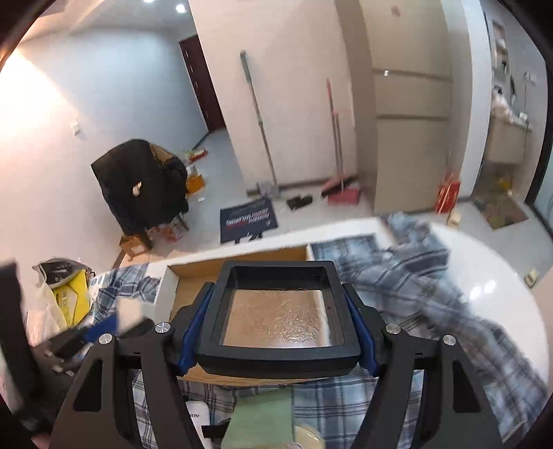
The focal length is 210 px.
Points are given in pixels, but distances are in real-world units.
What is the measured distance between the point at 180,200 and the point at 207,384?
1.415m

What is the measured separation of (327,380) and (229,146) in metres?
3.242

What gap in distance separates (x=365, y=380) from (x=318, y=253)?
0.213 meters

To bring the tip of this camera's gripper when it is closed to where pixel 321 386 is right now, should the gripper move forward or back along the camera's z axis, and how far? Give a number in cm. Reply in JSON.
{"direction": "forward", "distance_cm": 6.7}

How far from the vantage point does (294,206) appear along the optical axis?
1611 millimetres

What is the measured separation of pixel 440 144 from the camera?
3.032ft

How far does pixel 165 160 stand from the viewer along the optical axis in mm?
1217

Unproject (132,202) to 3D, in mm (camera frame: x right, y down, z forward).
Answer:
(-987, -194, 1216)

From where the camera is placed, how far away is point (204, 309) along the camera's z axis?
0.088m

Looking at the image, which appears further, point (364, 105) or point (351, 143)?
point (351, 143)

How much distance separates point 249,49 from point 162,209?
1244 millimetres

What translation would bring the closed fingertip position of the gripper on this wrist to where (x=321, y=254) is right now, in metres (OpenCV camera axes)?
(0.074, 0.002, 0.214)

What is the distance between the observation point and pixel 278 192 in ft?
5.665

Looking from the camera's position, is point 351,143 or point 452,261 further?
point 351,143

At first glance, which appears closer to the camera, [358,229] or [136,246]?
[358,229]

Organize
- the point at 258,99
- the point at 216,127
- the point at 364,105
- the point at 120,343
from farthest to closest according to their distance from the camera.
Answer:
the point at 216,127, the point at 258,99, the point at 364,105, the point at 120,343

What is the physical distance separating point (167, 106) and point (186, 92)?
2.756ft

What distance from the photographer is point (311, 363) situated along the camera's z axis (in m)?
0.068

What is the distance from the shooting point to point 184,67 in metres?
2.857

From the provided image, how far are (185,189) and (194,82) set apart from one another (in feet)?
10.463

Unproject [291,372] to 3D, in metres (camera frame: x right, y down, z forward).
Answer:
(0.006, 0.058, 0.072)

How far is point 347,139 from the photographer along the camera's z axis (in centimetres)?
142.6

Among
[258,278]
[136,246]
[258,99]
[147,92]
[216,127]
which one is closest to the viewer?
[258,278]

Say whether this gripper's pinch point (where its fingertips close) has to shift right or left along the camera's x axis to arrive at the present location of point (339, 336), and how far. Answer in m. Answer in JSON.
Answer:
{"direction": "right", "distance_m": 0.025}

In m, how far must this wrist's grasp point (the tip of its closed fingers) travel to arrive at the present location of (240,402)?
0.195

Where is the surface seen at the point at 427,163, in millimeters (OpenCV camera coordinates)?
(946, -421, 1029)

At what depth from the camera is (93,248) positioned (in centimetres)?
131.9
